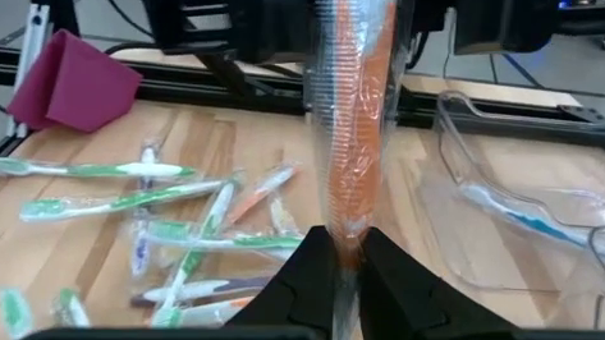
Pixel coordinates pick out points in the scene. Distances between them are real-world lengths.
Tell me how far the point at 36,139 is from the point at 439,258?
1.404 ft

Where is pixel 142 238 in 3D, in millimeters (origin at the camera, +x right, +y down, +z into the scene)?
(-128, 55, 332)

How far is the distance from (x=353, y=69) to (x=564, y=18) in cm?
9.3

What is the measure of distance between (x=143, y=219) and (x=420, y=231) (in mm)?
252

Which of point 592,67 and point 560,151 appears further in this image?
point 592,67

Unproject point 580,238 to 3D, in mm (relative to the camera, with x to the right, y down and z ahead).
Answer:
(276, 68, 408)

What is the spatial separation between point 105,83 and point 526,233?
0.48 metres

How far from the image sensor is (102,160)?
0.43 meters

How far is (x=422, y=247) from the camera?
38.0 centimetres

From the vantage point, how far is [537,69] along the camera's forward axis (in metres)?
3.40

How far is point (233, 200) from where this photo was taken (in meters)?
0.39

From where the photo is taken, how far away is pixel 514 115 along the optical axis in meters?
0.60

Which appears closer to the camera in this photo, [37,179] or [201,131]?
[37,179]

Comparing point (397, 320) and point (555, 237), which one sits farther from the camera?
point (555, 237)

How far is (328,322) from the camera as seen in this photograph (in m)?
0.06

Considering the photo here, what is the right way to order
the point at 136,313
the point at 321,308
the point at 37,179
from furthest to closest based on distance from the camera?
the point at 37,179 → the point at 136,313 → the point at 321,308

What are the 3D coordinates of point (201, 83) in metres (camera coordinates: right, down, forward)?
(-0.134, -0.114, 0.554)

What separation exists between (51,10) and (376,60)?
509 millimetres

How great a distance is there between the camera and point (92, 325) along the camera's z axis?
0.28 meters

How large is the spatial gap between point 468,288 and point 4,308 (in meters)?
0.33

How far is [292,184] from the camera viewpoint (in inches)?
17.01

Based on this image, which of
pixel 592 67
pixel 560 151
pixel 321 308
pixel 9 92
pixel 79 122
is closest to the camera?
pixel 321 308

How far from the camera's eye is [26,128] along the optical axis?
0.45m
